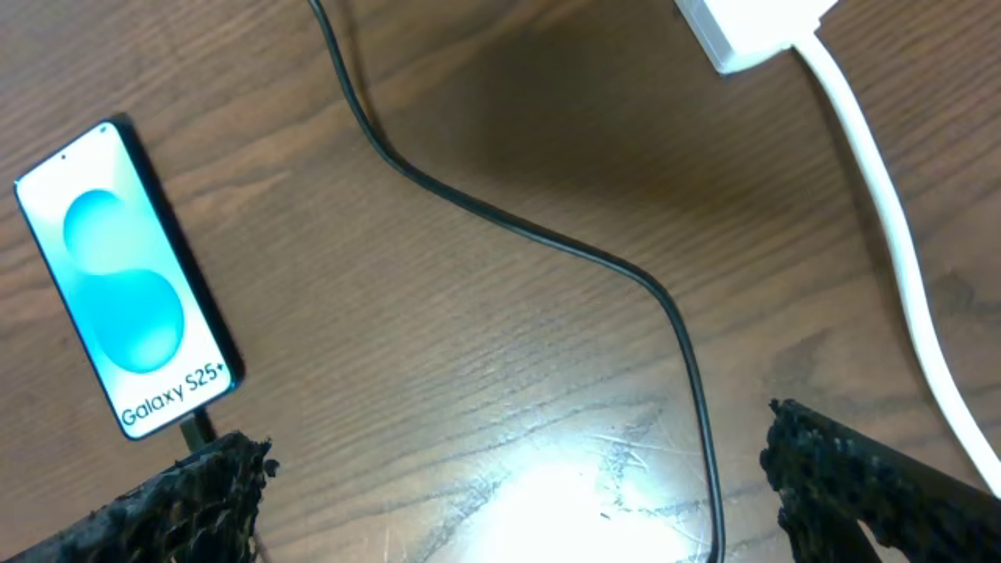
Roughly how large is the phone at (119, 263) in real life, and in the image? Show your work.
Physical size ~ 15.3 cm
Edge pixels: (65, 146), (188, 410)
Apparent size = sqrt((188 - 65)**2 + (410 - 146)**2) = 291 px
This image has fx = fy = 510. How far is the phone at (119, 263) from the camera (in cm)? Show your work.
Distance from the camera = focal length * physical size / apparent size = 510 * 15.3 / 291 = 26.8 cm
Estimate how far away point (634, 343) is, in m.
0.231
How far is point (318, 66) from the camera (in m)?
0.253
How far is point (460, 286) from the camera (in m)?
0.243
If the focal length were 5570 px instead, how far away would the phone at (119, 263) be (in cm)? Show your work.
Distance from the camera = focal length * physical size / apparent size = 5570 * 15.3 / 291 = 292.9 cm
